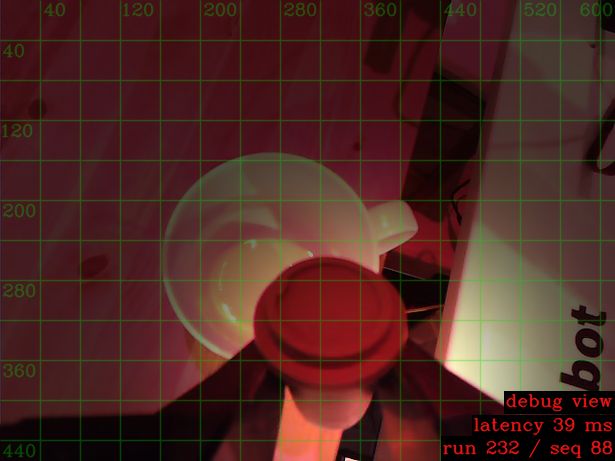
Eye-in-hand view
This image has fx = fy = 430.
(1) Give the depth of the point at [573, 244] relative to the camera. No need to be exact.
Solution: About 26cm.
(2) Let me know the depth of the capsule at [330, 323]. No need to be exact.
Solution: About 9cm.
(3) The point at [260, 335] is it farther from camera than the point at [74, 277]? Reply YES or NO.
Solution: NO.
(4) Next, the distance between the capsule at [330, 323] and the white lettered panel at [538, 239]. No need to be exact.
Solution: Around 22cm, point to point.
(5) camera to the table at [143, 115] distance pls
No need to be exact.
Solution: Roughly 27cm from the viewpoint.
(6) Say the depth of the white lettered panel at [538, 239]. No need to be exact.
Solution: The depth is 26cm.
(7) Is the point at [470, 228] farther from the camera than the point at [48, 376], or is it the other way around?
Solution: The more distant is the point at [470, 228].
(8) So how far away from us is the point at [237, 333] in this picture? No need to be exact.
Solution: Somewhere near 23cm.
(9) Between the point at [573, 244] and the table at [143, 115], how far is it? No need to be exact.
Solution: 27cm or so.
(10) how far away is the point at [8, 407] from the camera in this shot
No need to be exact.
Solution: About 21cm from the camera.
